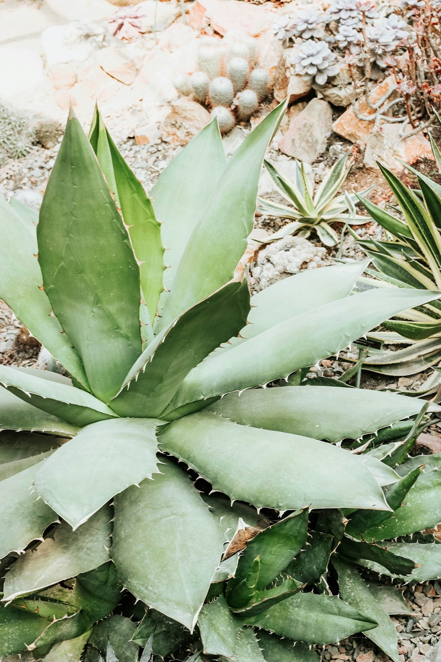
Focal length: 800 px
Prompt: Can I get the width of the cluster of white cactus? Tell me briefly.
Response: 0.29 m or so.

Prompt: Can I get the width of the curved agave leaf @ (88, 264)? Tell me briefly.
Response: 0.14 m or so.

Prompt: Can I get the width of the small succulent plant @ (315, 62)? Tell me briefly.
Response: 0.13 m or so.

